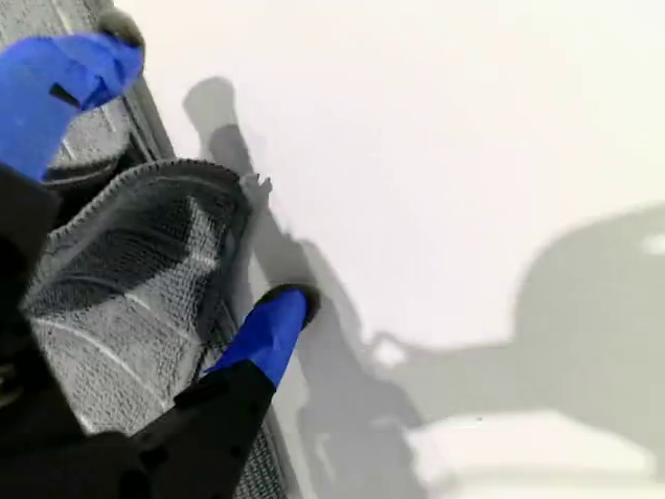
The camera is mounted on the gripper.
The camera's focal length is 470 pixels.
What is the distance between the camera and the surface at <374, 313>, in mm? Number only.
135

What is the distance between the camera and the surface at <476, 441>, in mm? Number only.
126

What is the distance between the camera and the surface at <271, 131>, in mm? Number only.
140

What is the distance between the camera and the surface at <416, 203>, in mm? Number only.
122

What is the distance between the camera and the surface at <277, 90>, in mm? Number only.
136

